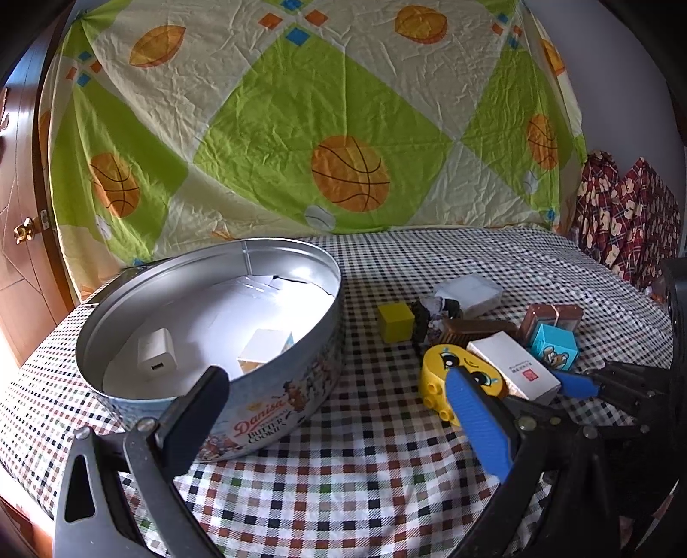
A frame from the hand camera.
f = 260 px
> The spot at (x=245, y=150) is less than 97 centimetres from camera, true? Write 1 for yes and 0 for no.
1
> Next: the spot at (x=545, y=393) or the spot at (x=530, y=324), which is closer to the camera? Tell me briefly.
Looks like the spot at (x=545, y=393).
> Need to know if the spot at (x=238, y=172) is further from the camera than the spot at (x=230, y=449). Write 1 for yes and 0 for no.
1
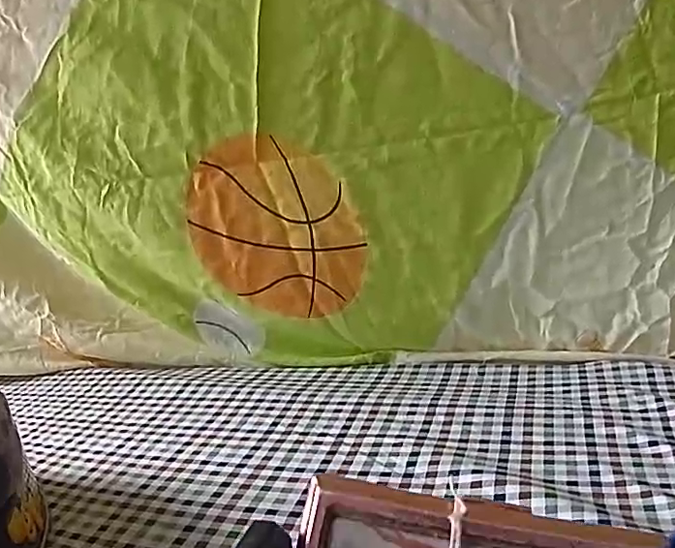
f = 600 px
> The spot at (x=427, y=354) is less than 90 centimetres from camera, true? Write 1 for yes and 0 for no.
1
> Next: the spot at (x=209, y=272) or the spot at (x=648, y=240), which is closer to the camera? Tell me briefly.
Looks like the spot at (x=648, y=240).
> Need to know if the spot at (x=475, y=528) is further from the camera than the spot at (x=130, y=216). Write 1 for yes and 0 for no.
0
